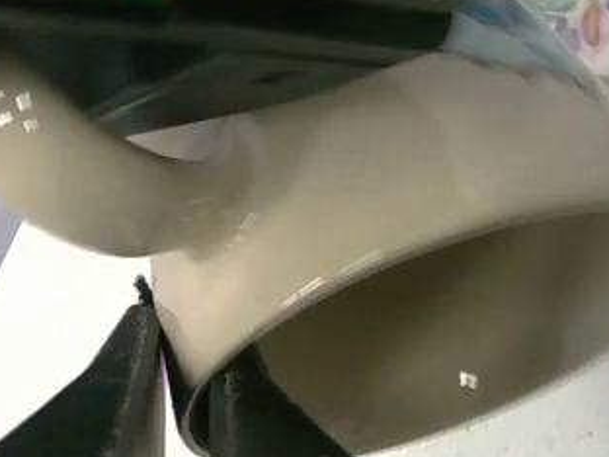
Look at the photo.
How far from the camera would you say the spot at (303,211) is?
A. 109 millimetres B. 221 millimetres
A
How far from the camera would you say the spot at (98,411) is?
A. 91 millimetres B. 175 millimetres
A
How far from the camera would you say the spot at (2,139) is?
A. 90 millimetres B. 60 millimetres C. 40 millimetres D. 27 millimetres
A
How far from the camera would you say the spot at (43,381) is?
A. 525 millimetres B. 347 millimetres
A
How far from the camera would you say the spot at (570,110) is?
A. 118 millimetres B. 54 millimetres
A
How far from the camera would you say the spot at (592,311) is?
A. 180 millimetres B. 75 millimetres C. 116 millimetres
A
